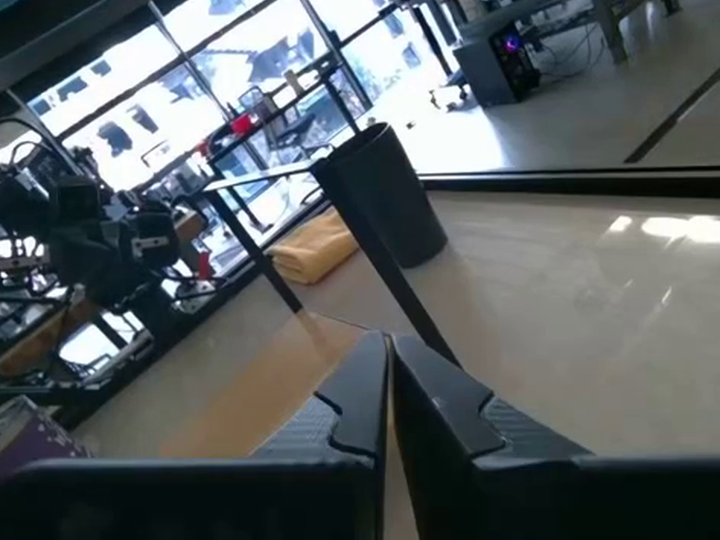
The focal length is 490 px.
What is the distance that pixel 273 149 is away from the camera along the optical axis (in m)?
5.06

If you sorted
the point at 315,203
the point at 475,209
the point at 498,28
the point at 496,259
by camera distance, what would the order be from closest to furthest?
the point at 496,259 → the point at 475,209 → the point at 315,203 → the point at 498,28

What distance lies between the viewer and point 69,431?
665 mm

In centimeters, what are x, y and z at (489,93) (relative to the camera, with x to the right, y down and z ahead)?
(99.8, -136.6, 384.0)

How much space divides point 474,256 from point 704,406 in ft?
0.79

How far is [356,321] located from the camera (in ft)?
1.57

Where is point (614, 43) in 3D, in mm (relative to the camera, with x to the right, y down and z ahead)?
(1646, -1471, 3212)

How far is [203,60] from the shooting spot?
15.509 ft

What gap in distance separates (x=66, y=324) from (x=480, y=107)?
3.44 metres

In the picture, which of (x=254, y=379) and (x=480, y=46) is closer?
(x=254, y=379)

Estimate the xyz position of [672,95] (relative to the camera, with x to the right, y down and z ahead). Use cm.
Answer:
(156.0, -87.6, 248.3)

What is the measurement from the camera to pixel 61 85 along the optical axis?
4.42 meters

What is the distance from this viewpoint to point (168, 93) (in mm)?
4693

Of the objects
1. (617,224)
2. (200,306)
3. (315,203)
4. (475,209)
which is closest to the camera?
(617,224)

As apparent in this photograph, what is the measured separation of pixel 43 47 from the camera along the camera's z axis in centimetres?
431.5

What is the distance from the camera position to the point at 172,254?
1.961ft

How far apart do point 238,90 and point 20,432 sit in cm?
490.1

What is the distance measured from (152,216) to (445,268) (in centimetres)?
34.6

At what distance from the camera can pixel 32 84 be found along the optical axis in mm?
4332

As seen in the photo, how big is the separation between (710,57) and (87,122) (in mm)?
4778

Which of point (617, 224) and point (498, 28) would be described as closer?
point (617, 224)

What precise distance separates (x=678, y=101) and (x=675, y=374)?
2695 mm

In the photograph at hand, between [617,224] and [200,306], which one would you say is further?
[200,306]
